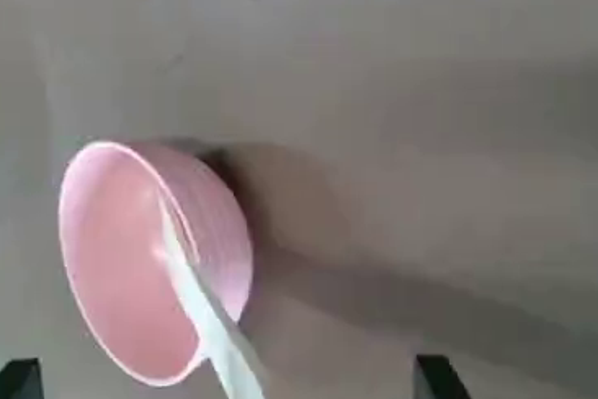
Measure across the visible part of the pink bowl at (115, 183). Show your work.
Actual span ~ 11.5 cm
Edges: (155, 144), (155, 385)
Span in the image = 385 - 144 = 241 px
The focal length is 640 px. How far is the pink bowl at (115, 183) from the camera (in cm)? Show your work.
Depth = focal length * actual span / span in the image = 640 * 11.5 / 241 = 30.5 cm
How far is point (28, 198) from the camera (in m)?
0.50
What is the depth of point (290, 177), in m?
0.29
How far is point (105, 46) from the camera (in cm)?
38.5
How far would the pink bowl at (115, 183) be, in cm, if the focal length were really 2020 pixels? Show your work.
Depth = focal length * actual span / span in the image = 2020 * 11.5 / 241 = 96.4 cm
